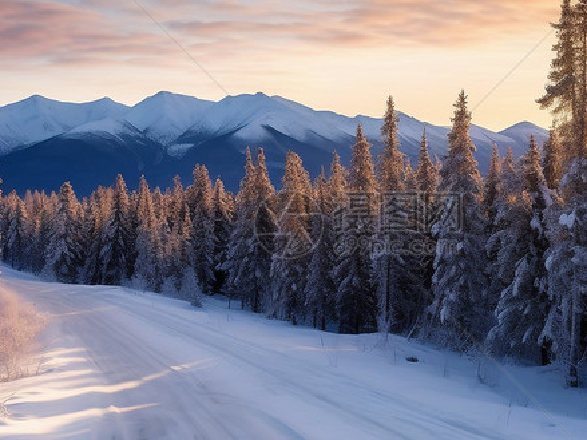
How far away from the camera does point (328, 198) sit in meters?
51.0

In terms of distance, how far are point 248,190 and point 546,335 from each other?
3623cm

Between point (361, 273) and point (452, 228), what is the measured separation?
43.1 ft

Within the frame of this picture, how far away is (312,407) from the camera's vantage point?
14.2 m

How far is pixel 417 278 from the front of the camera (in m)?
43.1

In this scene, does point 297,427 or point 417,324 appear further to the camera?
point 417,324

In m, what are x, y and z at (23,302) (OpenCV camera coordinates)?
(-21.26, 6.65, 50.06)

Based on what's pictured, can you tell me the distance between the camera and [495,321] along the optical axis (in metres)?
36.5

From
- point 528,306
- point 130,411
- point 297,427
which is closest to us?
point 297,427

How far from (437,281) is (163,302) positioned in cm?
2321

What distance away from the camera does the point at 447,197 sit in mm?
33723

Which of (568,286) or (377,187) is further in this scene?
(377,187)

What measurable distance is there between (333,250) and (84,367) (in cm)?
2844

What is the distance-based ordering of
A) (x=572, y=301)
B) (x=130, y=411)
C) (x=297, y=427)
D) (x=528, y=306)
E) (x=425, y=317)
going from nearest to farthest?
(x=297, y=427), (x=130, y=411), (x=572, y=301), (x=528, y=306), (x=425, y=317)

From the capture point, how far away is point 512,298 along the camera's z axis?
94.9ft

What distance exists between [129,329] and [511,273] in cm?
1992

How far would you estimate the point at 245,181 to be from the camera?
2309 inches

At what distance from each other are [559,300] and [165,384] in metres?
17.5

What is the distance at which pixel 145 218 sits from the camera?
3226 inches

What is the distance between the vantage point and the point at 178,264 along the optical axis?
7599 cm

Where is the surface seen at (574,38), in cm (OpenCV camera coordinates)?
(1210, -782, 2449)

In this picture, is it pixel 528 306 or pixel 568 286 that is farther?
pixel 528 306

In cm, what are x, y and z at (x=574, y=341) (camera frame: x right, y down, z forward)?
(1161, 503, 2338)
